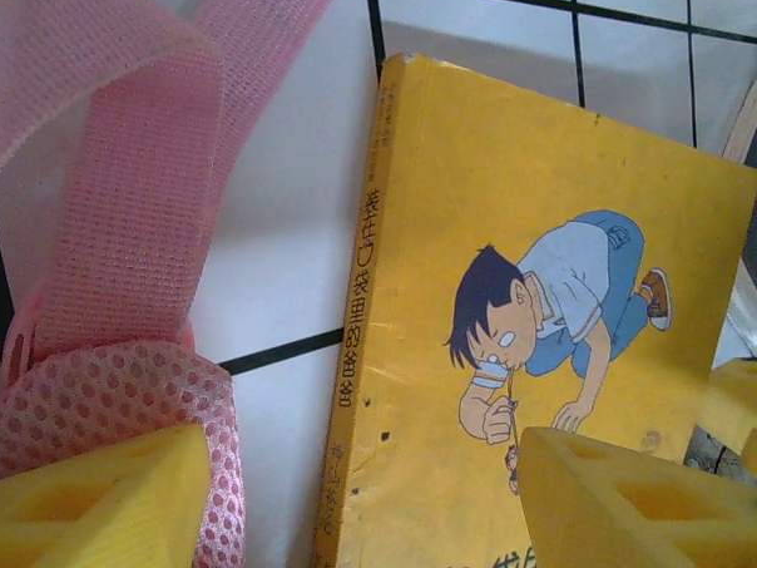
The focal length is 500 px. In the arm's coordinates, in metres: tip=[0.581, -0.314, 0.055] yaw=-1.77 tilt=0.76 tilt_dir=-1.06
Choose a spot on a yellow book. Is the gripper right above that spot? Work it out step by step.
Yellow book: at (483, 179)
Where the gripper would land: (270, 405)
Offset right in the picture ≈ 0.056 m
Offset up in the picture ≈ 0.060 m
Picture right, in the arm's axes = (cos(yaw), sin(yaw)) = (cos(-1.77), sin(-1.77)) = (-0.198, -0.980)
Picture up, in the arm's axes = (-sin(yaw), cos(yaw)) = (0.980, -0.198)
Move = offset right × picture right + offset up × picture up = 0.056 × (-0.198, -0.980) + 0.060 × (0.980, -0.198) = (0.048, -0.067) m
Target = tip + move = (0.581, -0.314) + (0.048, -0.067) = (0.629, -0.381) m
Length of the move = √(0.048² + (-0.067)²) = 0.082 m
Lined up (within 0.02 m)? 0.082 ≥ 0.02, so no
